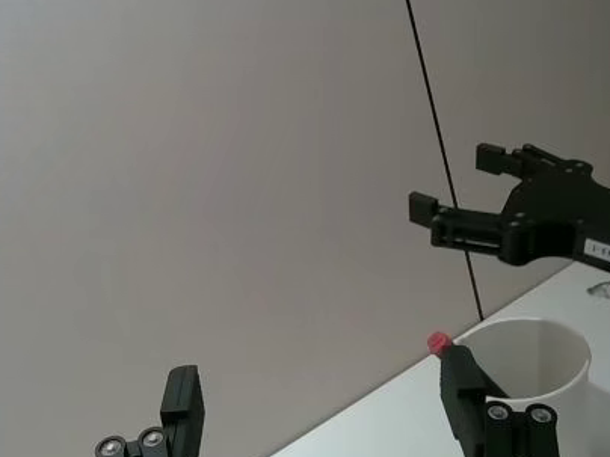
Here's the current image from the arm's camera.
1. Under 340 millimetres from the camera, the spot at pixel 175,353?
no
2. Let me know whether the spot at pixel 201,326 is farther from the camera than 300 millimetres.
yes
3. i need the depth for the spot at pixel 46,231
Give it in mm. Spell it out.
four hundred eleven millimetres
